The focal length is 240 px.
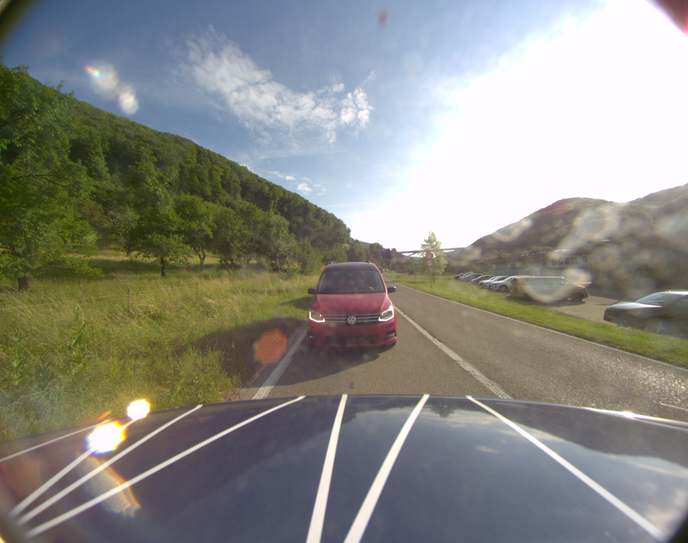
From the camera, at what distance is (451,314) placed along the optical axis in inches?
351

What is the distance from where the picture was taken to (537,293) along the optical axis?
1900cm

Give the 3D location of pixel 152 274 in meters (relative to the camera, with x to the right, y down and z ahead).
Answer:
(-15.78, 0.03, 19.74)

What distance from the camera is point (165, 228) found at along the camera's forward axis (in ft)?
57.4

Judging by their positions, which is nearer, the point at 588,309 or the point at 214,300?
the point at 214,300

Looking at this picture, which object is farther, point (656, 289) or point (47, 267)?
point (656, 289)

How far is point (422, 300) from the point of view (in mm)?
12945

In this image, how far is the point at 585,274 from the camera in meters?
38.4

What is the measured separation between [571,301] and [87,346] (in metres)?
26.6

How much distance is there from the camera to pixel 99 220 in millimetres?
39092

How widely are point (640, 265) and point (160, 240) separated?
130 ft

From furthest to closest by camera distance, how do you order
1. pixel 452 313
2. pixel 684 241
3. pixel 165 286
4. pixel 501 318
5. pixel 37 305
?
pixel 684 241 → pixel 165 286 → pixel 452 313 → pixel 501 318 → pixel 37 305

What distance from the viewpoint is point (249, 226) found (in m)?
27.8

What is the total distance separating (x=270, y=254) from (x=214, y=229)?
7.02m

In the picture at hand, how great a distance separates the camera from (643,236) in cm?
2388

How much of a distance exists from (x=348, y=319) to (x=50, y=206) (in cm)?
1192

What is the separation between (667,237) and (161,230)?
42.6 metres

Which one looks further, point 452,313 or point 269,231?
point 269,231

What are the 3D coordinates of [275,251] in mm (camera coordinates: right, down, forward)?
(-7039, -2303, 24464)

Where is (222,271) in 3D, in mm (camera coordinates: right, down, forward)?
(-12201, -275, 23968)

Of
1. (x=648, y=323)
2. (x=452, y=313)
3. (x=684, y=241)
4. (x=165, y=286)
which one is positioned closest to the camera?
(x=452, y=313)

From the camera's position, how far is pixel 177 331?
6.60 meters

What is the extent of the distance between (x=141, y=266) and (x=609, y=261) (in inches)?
2024
